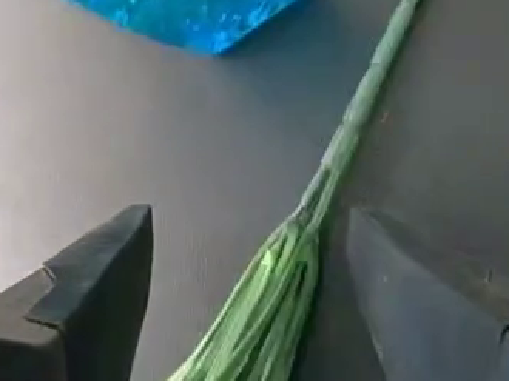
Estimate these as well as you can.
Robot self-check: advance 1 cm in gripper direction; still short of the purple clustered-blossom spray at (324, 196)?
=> yes
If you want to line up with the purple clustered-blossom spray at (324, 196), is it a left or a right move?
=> right
